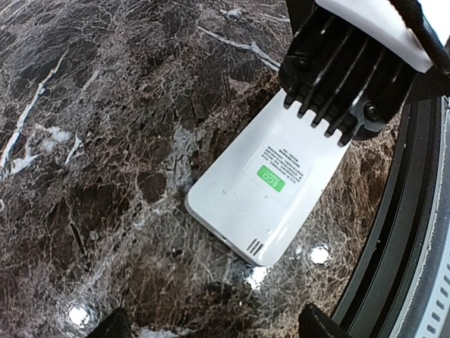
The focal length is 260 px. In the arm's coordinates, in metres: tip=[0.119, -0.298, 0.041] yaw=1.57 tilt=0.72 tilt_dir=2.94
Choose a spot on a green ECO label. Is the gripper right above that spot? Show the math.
Green ECO label: at (275, 182)
Spot straight below the gripper: (205, 307)
Offset right in the picture ≈ 0.034 m
Offset up in the picture ≈ 0.062 m
Picture right, in the arm's axes = (cos(yaw), sin(yaw)) = (cos(1.57), sin(1.57)) = (0.001, 1.000)
Picture up, in the arm's axes = (-sin(yaw), cos(yaw)) = (-1.000, 0.001)
Move = offset right * picture right + offset up * picture up = 0.034 * (0.001, 1.000) + 0.062 * (-1.000, 0.001) = (-0.062, 0.034) m
Goal = tip + move = (0.119, -0.298) + (-0.062, 0.034) = (0.057, -0.264) m
Length of the move = sqrt((-0.062)^2 + 0.034^2) = 0.071 m
Lined up (within 0.02 m)? 0.071 >= 0.02, so no
